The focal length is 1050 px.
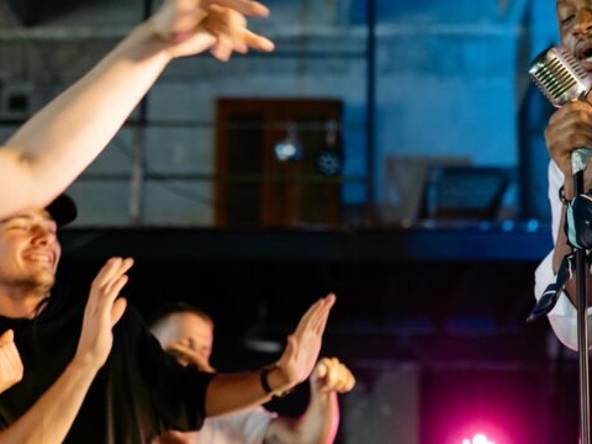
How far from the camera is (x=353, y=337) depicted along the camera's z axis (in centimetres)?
974

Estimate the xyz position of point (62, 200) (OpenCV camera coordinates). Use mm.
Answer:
(-608, -56, 2745)

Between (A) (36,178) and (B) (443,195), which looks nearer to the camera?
(A) (36,178)

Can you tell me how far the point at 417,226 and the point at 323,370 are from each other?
464 cm

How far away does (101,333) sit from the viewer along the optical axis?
210cm

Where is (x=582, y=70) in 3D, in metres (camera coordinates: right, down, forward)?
(0.53, -0.28, 1.95)

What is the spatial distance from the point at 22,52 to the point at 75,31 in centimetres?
67

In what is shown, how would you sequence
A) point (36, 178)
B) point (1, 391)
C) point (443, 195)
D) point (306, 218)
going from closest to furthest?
point (36, 178), point (1, 391), point (443, 195), point (306, 218)

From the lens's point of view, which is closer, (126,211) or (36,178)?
(36,178)

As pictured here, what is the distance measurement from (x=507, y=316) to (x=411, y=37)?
3850 millimetres

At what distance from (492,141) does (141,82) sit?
10131 millimetres

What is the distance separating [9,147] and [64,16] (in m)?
10.7

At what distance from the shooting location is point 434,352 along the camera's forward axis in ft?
32.0

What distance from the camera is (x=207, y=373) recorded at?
2509 mm

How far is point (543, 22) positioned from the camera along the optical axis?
11145mm

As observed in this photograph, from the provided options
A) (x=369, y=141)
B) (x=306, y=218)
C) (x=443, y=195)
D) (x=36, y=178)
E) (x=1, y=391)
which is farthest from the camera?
(x=306, y=218)

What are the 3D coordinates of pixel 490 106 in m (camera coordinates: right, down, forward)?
(2.08, -1.23, 11.27)

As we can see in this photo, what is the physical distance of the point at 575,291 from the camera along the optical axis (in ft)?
7.02

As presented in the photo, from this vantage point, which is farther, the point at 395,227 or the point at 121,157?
the point at 121,157

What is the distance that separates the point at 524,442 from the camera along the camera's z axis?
9333 mm

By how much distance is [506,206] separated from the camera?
10.3m

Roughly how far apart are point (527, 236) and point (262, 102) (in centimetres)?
491

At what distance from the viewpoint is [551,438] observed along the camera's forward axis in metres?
9.08
